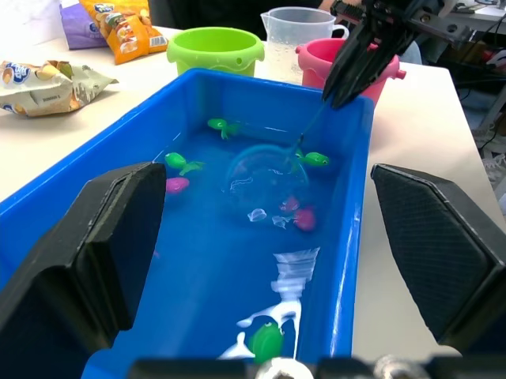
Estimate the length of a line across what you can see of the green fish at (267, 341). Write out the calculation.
Actual size: about 2.1 cm
Edge pixels: (250, 349), (283, 335)
Apparent size = sqrt((283 - 250)^2 + (349 - 335)^2) = 36 px
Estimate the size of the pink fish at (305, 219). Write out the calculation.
Actual size: about 1.6 cm
Edge pixels: (295, 219), (315, 219)
Apparent size = 315 - 295 = 20 px
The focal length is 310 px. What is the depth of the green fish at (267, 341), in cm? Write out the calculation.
Depth = focal length * actual size / apparent size = 310 * 2.1 / 36 = 18.1 cm
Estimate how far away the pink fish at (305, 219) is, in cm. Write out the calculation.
Depth = focal length * actual size / apparent size = 310 * 1.6 / 20 = 24.8 cm
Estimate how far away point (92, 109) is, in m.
0.433
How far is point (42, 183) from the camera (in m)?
0.179
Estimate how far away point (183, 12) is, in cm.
90.2
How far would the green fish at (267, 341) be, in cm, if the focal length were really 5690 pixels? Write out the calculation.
Depth = focal length * actual size / apparent size = 5690 * 2.1 / 36 = 331.9 cm
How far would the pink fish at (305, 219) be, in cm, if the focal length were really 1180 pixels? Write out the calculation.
Depth = focal length * actual size / apparent size = 1180 * 1.6 / 20 = 94.4 cm
